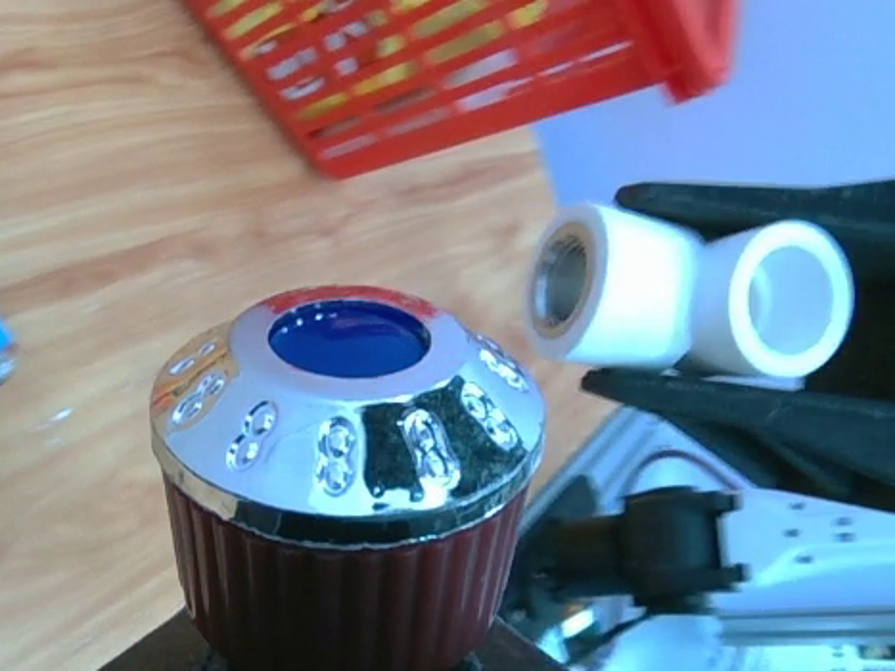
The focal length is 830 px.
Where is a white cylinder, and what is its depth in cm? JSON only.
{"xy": [616, 261], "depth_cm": 17.8}
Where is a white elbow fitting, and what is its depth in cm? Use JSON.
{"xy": [650, 300], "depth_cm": 18.0}
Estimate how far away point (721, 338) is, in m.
0.178
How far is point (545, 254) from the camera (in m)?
0.202
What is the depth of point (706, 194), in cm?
18.8
